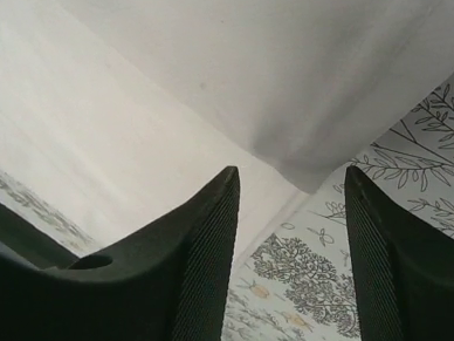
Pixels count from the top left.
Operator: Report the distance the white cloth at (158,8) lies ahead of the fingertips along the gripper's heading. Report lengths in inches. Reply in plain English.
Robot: In the pointing direction, the distance still to close between the jaws and the white cloth at (158,8) is 2.1 in.
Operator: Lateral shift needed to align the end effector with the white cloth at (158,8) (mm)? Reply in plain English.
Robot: The TCP must translate sideways to align with the white cloth at (158,8), by 47 mm to the left.
